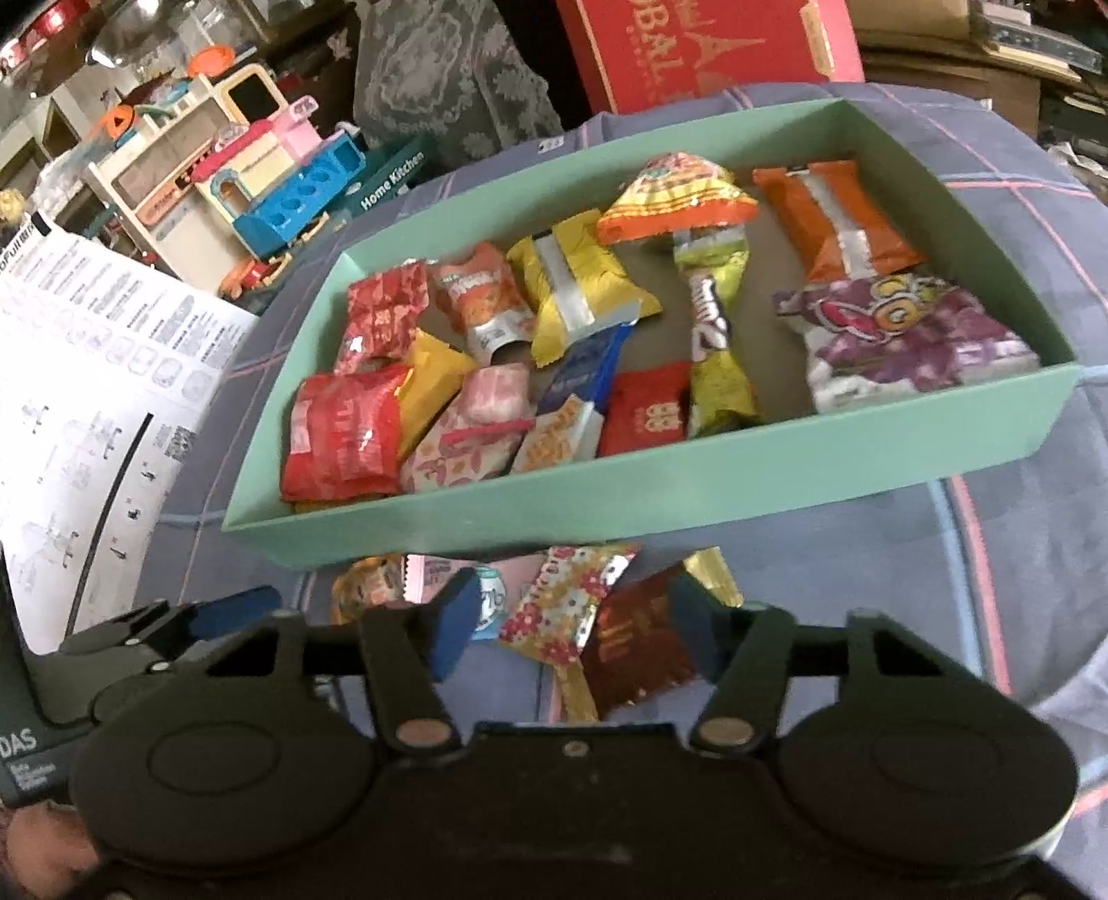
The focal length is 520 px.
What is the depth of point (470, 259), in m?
0.343
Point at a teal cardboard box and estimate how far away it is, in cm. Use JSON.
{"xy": [798, 460], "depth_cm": 15.1}
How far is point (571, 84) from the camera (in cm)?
70.0
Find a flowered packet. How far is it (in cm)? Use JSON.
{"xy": [552, 623], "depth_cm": 17.4}
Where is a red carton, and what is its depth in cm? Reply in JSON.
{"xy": [644, 54], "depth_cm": 45.6}
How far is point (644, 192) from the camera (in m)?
0.239
